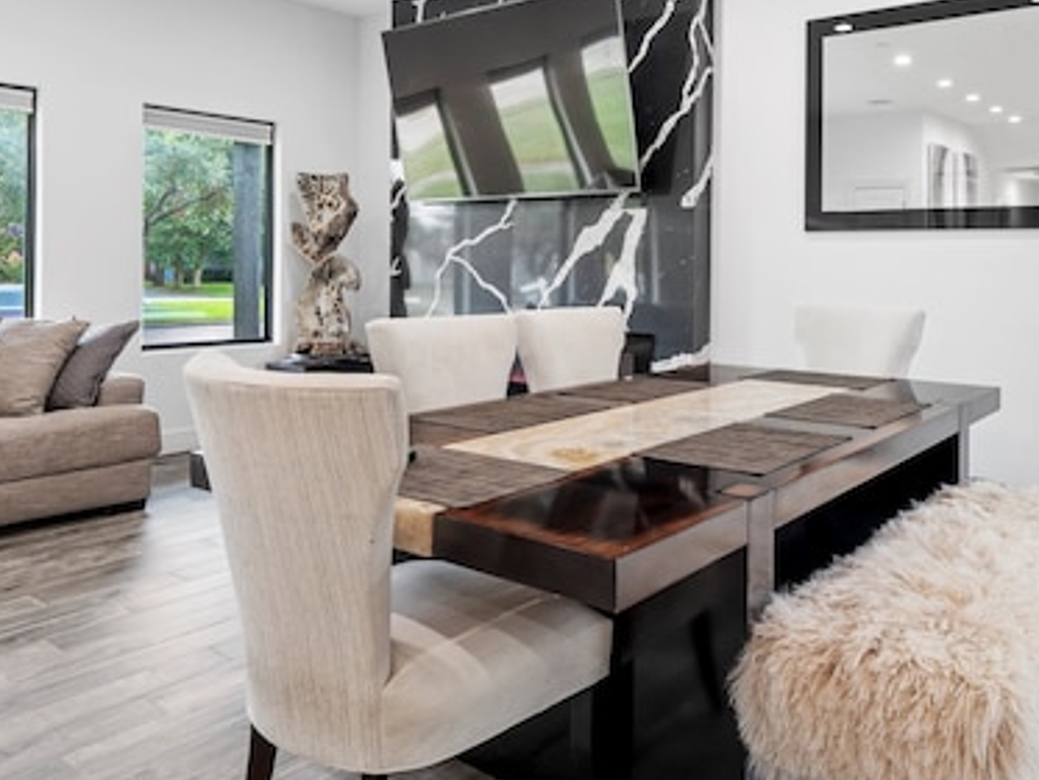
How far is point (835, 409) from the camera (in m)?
2.289
